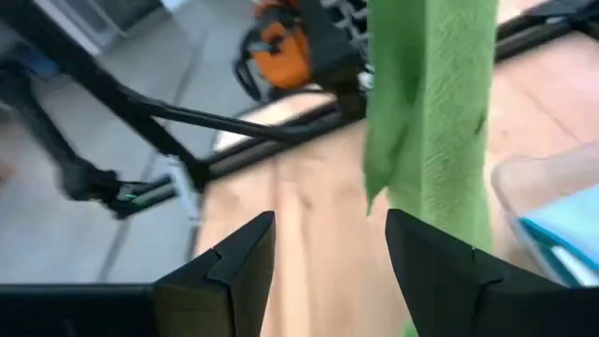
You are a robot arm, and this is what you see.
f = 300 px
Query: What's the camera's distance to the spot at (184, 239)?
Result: About 604 millimetres.
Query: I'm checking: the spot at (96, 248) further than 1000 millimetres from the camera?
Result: Yes.
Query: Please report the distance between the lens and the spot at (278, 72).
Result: About 2095 millimetres.
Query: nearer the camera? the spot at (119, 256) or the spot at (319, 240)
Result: The spot at (319, 240).
